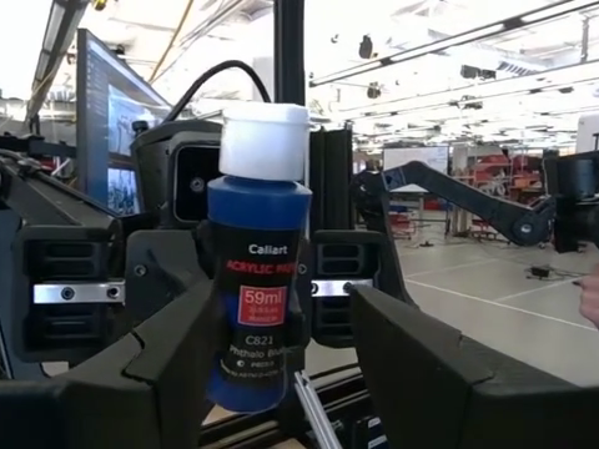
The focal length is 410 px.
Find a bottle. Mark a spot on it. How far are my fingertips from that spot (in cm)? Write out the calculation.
Where the fingertips would meet: at (284, 298), depth: about 11.0 cm
Bottle: at (258, 200), depth: about 11.2 cm
Ahead = object depth - fingertip depth = 11.2 - 11.0 = 0.2 cm
Right of the fingertips: about -0.7 cm
Down from the fingertips: about -2.7 cm
Total distance = sqrt(ahead^2 + right^2 + down^2) = sqrt(0.2^2 + (-0.7)^2 + (-2.7)^2) = 2.8 cm
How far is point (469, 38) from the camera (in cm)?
458.2
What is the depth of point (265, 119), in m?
0.111
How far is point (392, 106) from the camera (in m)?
5.374
